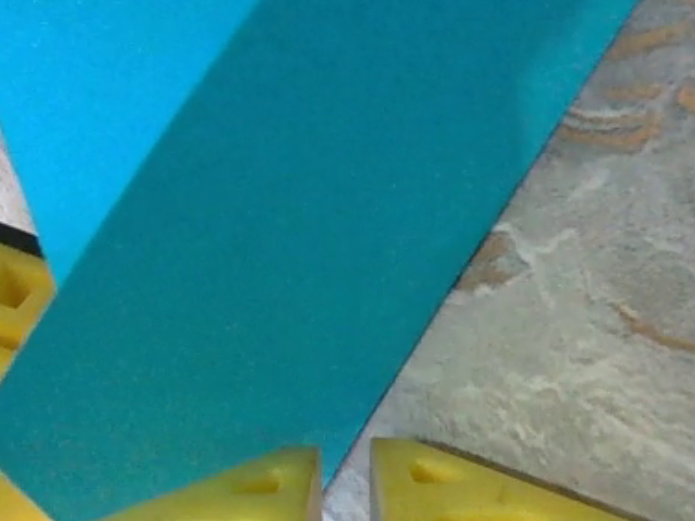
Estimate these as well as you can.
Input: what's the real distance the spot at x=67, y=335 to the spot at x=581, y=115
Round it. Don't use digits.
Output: Six centimetres
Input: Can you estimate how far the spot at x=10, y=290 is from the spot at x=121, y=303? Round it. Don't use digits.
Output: Six centimetres
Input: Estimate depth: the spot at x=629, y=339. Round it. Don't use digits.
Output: Seven centimetres
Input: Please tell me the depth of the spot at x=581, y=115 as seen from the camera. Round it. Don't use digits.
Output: Seven centimetres
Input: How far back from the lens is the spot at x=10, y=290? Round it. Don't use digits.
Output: Twelve centimetres
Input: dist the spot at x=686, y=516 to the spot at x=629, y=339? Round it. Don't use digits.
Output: Two centimetres
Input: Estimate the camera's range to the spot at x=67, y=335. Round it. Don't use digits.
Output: Eight centimetres
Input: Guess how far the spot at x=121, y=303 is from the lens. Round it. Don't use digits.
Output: Eight centimetres
